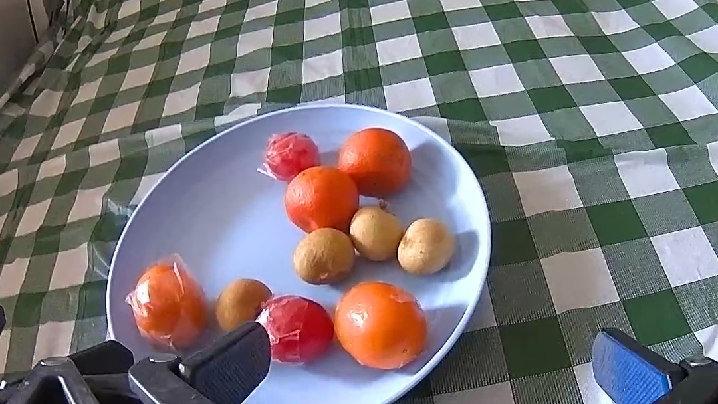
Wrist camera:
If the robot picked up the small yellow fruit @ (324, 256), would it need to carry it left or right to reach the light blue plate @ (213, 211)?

left

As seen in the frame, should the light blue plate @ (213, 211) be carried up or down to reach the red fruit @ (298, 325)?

down

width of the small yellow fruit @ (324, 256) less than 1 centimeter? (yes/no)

no

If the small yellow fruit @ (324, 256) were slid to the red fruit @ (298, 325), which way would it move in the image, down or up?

down

